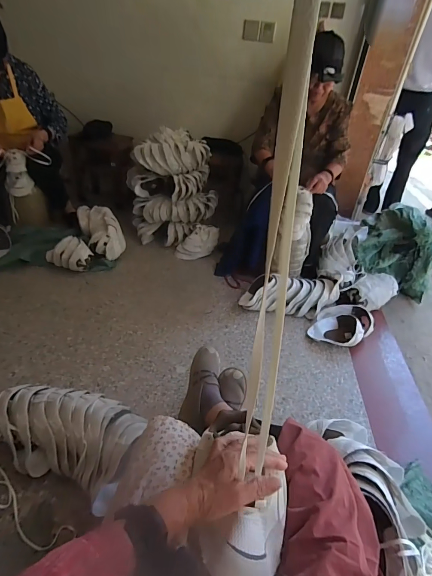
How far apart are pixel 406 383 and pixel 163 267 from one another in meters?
1.203

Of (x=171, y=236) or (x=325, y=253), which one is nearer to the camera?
(x=325, y=253)

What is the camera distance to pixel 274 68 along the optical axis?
2058 mm

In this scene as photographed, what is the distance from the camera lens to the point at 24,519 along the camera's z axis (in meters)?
0.770

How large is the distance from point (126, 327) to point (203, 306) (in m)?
0.348

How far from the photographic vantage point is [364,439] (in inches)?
38.40

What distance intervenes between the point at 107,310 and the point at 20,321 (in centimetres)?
32.5

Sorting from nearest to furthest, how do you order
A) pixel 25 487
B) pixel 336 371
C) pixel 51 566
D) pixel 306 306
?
pixel 51 566 → pixel 25 487 → pixel 336 371 → pixel 306 306

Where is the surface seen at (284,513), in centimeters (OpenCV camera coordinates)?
(9.3, 30.5, 45.0)

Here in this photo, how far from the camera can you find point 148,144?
176.2 centimetres

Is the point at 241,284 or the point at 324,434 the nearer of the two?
the point at 324,434

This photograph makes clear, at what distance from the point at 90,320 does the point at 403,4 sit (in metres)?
2.250

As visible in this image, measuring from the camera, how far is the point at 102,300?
144.8 centimetres

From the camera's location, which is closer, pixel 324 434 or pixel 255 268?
pixel 324 434

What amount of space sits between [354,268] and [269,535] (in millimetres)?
1443

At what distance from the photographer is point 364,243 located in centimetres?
173.6

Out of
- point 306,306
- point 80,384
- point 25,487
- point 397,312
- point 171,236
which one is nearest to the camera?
point 25,487

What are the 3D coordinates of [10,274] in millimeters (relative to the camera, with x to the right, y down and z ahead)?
(-964, -63, 1560)

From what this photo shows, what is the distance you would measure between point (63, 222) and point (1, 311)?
0.795m

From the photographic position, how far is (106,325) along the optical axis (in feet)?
4.336

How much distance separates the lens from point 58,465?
825 millimetres

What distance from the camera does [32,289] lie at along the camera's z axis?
148.1 cm

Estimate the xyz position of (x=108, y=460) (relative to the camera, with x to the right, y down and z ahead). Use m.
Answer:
(-0.253, 0.406, 0.783)
